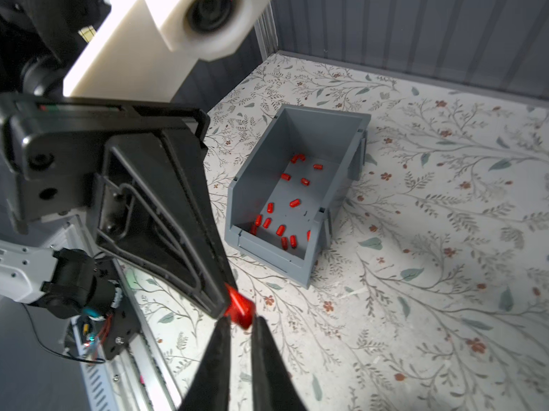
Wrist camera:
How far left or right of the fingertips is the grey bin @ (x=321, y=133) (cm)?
right 13.9cm
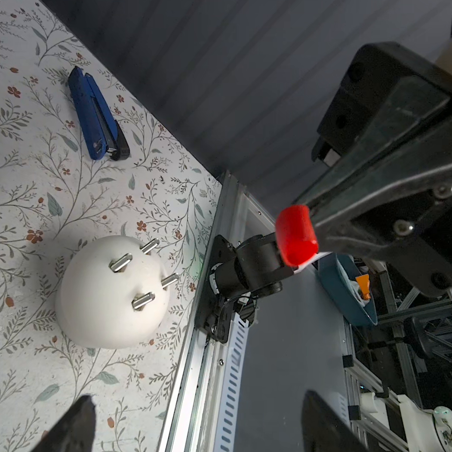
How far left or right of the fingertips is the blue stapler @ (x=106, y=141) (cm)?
left 13.8cm
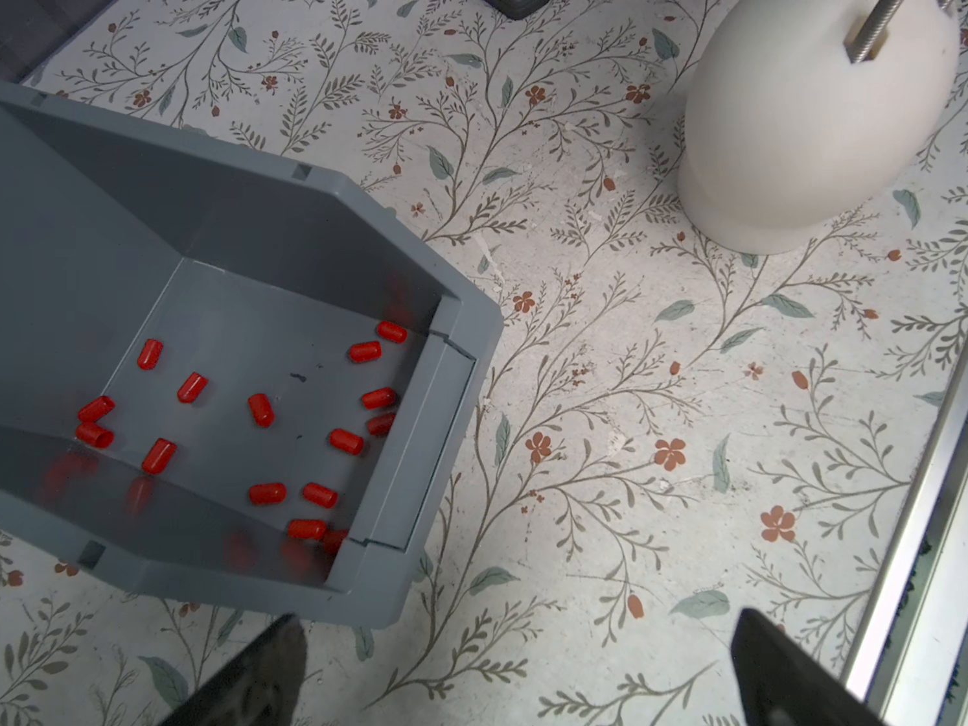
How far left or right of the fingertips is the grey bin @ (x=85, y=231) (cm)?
left 22.8cm
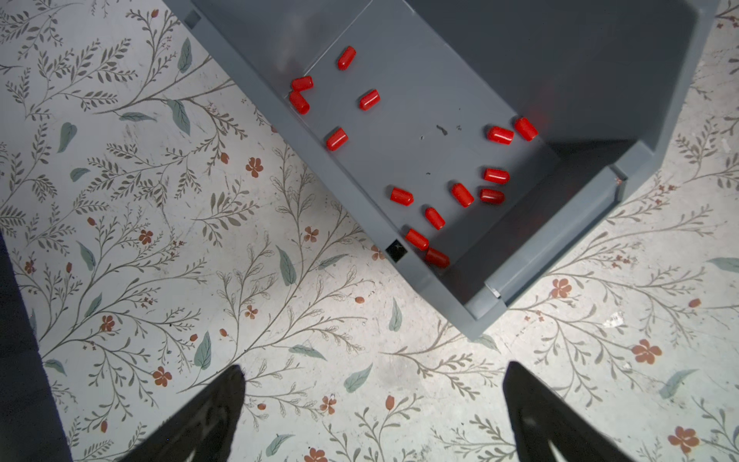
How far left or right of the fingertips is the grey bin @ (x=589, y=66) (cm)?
right 11.8cm
